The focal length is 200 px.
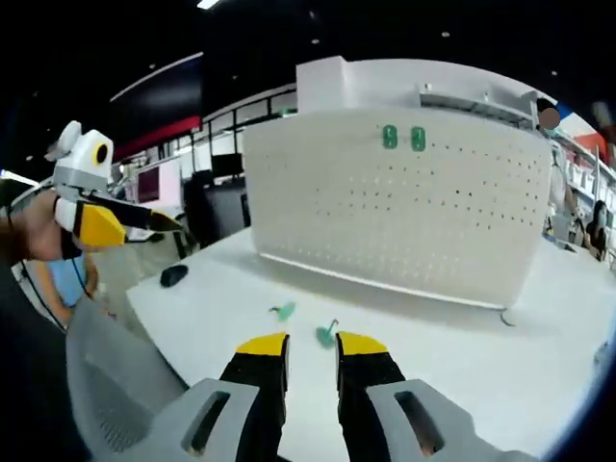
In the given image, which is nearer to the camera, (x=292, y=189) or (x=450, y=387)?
(x=450, y=387)

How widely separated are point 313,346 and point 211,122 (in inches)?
228.72

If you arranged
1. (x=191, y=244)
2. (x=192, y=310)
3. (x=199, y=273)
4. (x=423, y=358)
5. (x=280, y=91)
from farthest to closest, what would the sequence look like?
1. (x=280, y=91)
2. (x=191, y=244)
3. (x=199, y=273)
4. (x=192, y=310)
5. (x=423, y=358)

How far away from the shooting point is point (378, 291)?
41.8 cm

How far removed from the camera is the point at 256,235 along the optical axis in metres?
0.573

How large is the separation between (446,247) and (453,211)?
7.3cm

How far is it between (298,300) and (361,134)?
348 millimetres

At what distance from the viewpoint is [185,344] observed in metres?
0.278

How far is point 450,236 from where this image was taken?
12.42 inches

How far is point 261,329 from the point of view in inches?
12.97

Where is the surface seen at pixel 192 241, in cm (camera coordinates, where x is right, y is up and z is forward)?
(-170.2, -4.0, 255.8)

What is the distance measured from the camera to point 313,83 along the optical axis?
227.4cm

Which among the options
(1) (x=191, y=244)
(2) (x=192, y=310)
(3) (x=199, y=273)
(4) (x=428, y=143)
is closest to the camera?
(4) (x=428, y=143)

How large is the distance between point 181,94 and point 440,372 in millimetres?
1018

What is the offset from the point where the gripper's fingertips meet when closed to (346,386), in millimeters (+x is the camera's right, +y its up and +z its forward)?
(2, -1, -66)

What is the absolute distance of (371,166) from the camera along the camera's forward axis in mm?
350

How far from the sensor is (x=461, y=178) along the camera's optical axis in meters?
0.271

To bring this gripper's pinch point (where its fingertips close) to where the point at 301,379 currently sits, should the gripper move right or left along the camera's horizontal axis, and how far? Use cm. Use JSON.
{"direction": "left", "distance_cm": 2.5}

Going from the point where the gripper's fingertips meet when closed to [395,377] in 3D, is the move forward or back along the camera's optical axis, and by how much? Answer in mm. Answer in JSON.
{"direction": "back", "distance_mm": 71}

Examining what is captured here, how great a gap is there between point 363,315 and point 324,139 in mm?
349

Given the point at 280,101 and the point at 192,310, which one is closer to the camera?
the point at 192,310

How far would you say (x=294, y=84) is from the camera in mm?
3030

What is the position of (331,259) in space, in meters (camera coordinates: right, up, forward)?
(0.047, -0.049, 0.471)

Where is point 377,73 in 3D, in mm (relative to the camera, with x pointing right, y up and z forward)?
(913, 2272, 2019)

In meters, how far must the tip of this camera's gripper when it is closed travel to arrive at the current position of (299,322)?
0.241

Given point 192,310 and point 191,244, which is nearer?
point 192,310

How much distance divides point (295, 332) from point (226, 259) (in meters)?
0.360
